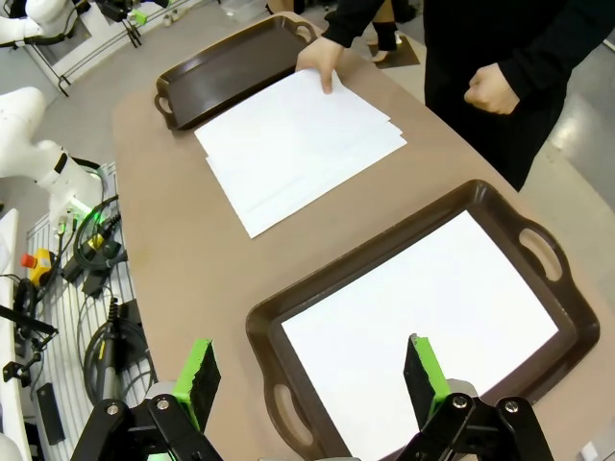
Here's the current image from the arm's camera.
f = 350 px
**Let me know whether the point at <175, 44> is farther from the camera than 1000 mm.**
yes

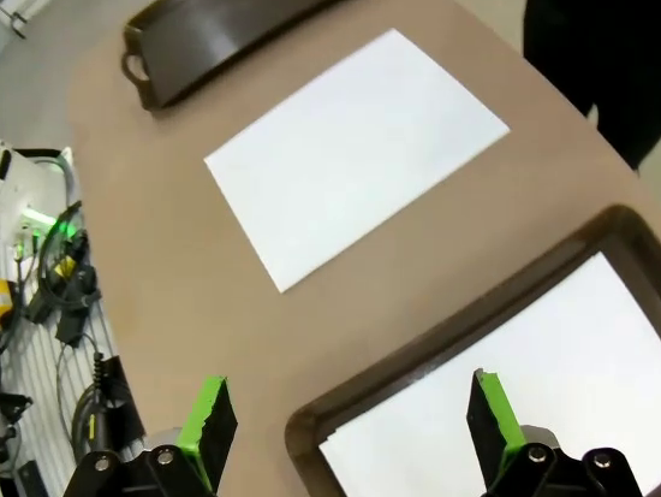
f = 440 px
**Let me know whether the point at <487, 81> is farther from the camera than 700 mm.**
no

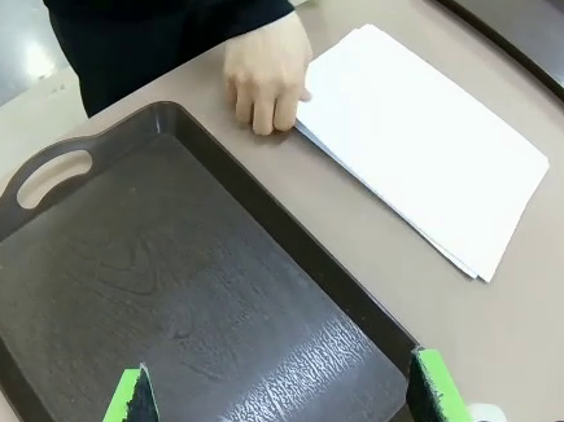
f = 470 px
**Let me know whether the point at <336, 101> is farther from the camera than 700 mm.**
no

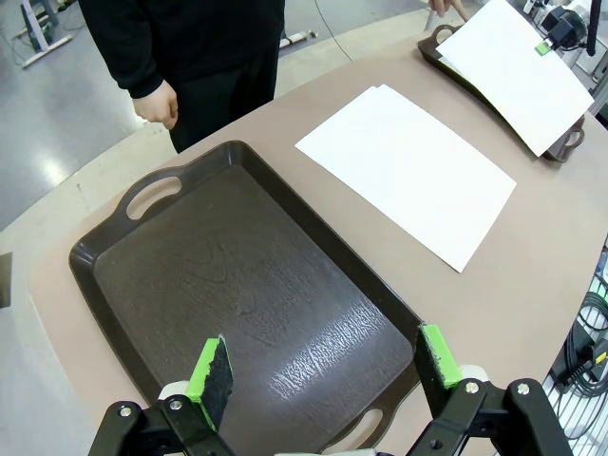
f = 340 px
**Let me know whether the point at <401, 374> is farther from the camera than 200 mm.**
yes

